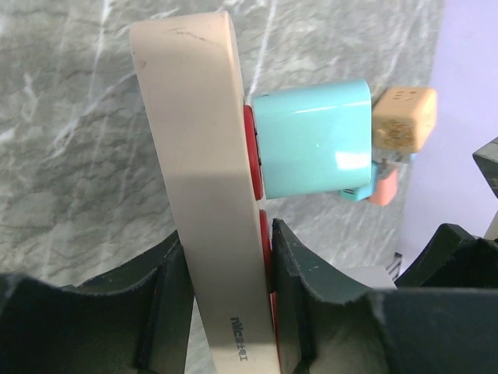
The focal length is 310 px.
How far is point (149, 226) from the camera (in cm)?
19.1
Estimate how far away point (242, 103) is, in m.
0.086
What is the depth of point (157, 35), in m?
0.073
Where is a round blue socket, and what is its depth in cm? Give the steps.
Pixel: (313, 128)
Edge pixels: (309, 86), (323, 191)
Size in pixels = √((323 - 309)² + (191 - 86)²) = 106 px
Actual size ≈ 3.8 cm
Distance from the camera = focal length × actual size / size in pixels = 310 × 3.8 / 106 = 11.1 cm
